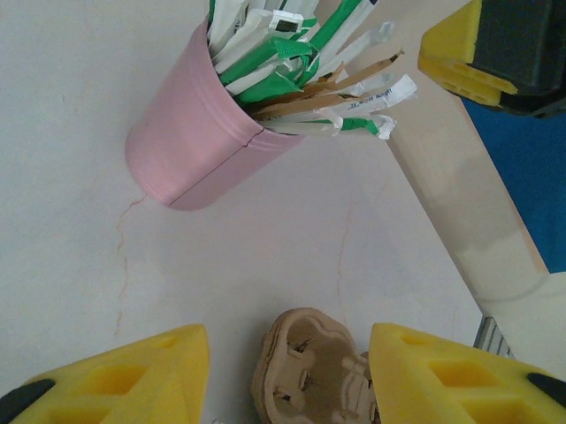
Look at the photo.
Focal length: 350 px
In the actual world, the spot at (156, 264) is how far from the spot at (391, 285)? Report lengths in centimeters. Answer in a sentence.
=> The segment joining the spot at (156, 264) and the spot at (391, 285) has a length of 33.9 cm.
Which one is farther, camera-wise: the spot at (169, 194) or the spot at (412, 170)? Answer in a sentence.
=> When the spot at (169, 194) and the spot at (412, 170) are compared by camera distance, the farther is the spot at (412, 170).
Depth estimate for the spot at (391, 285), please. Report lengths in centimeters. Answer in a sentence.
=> The z-distance from the camera to the spot at (391, 285) is 50.3 cm.
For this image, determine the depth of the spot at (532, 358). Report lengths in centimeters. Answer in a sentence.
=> The spot at (532, 358) is at a depth of 66.6 cm.
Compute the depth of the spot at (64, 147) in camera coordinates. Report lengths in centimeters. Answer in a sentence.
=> The spot at (64, 147) appears at a camera distance of 28.2 cm.
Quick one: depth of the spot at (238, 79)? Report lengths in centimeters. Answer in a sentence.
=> By my estimate, the spot at (238, 79) is 18.7 cm from the camera.
